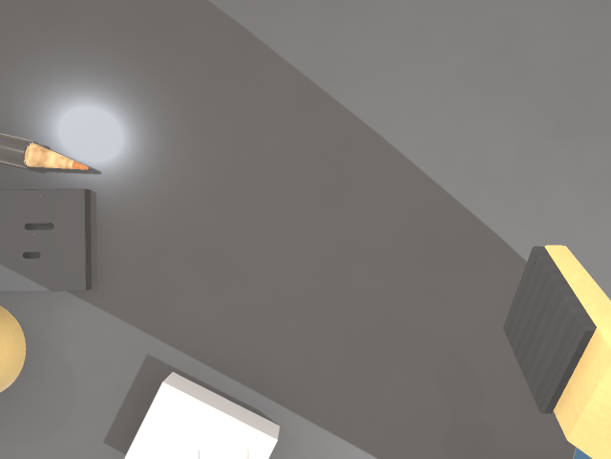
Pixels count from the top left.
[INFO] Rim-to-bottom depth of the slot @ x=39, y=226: 0.7 centimetres
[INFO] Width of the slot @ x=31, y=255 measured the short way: 0.5 centimetres
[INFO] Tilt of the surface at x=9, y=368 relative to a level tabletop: 90°
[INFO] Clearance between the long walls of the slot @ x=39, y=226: 0.5 centimetres
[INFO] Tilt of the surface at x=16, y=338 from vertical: 0°
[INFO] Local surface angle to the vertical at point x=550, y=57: 90°
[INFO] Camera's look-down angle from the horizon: 89°
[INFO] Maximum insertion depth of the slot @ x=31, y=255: 0.7 centimetres
